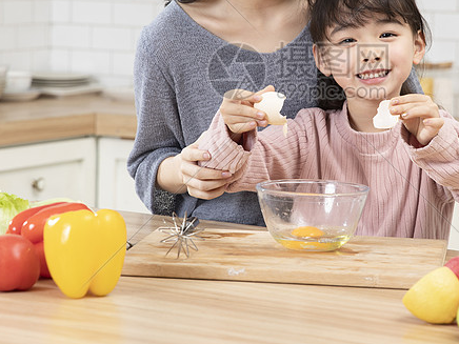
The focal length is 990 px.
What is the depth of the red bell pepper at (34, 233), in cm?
153.0
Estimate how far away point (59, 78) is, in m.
3.92
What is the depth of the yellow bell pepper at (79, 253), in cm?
137.4
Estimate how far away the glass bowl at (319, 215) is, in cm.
156.2
